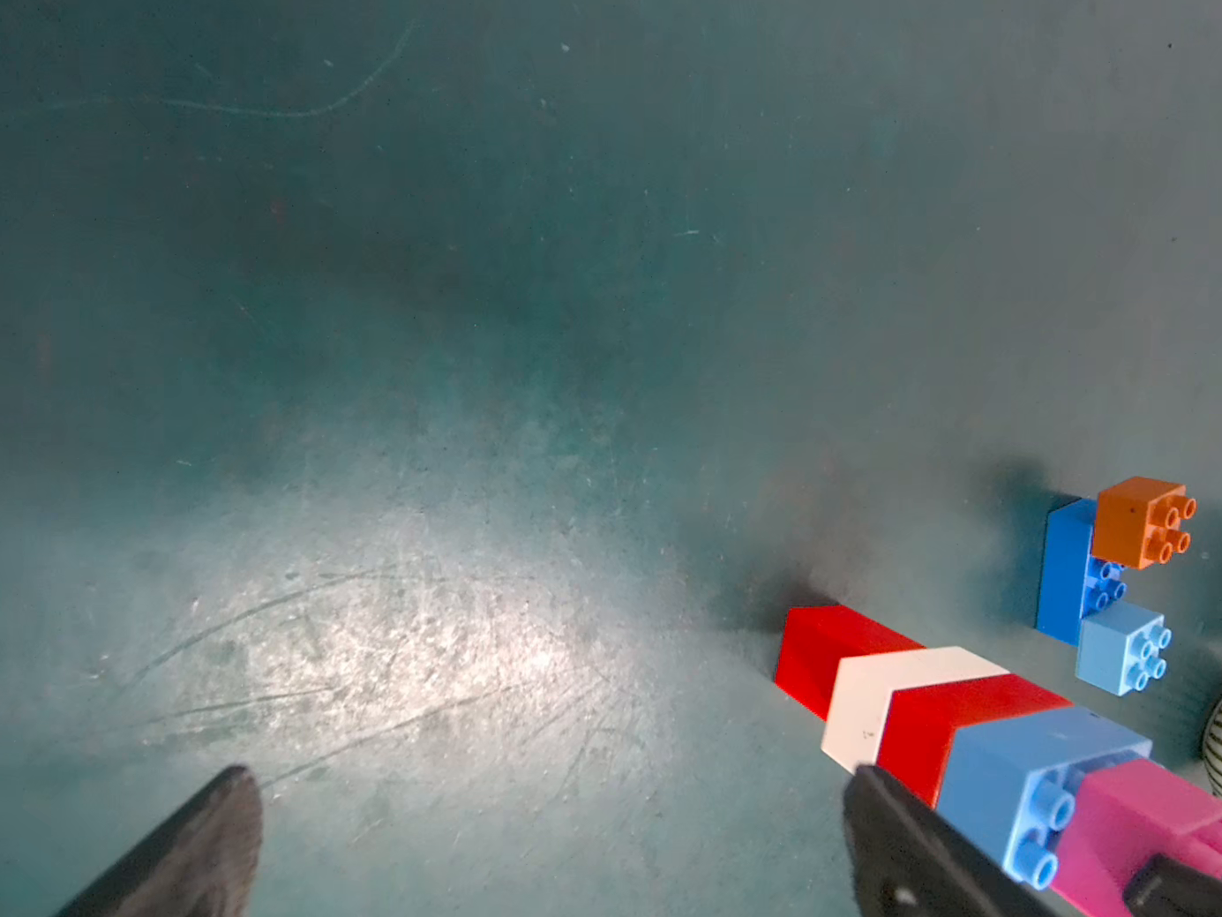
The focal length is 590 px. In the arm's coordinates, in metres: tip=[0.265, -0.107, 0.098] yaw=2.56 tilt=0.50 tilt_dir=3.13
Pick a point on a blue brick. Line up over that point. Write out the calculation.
Blue brick: at (1127, 633)
Spot straight below the gripper: (428, 605)
Gap right in the image ≈ 0.317 m
Gap up in the image ≈ -0.056 m
Image right, in the arm's axes = (cos(yaw), sin(yaw)) = (cos(2.56), sin(2.56)) = (-0.836, 0.549)
Image up, in the arm's axes = (-sin(yaw), cos(yaw)) = (-0.549, -0.836)
Move = gap right × image right + gap up × image up = 0.317 × (-0.836, 0.549) + (-0.056) × (-0.549, -0.836) = (-0.234, 0.221) m
Target = tip + move = (0.265, -0.107) + (-0.234, 0.221) = (0.031, 0.114) m
Distance to move = √((-0.234)² + 0.221²) = 0.322 m
Lined up before moving (within 0.02 m)? 0.322 ≥ 0.02, so no
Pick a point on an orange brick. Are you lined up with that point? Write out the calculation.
Orange brick: at (1144, 507)
Spot straight below the gripper: (428, 605)
Gap right in the image ≈ 0.309 m
Gap up in the image ≈ 0.002 m
Image right, in the arm's axes = (cos(yaw), sin(yaw)) = (cos(2.56), sin(2.56)) = (-0.836, 0.549)
Image up, in the arm's axes = (-sin(yaw), cos(yaw)) = (-0.549, -0.836)
Move = gap right × image right + gap up × image up = 0.309 × (-0.836, 0.549) + 0.002 × (-0.549, -0.836) = (-0.259, 0.168) m
Target = tip + move = (0.265, -0.107) + (-0.259, 0.168) = (0.006, 0.061) m
Distance to move = √((-0.259)² + 0.168²) = 0.309 m
Lined up (within 0.02 m)? 0.309 ≥ 0.02, so no
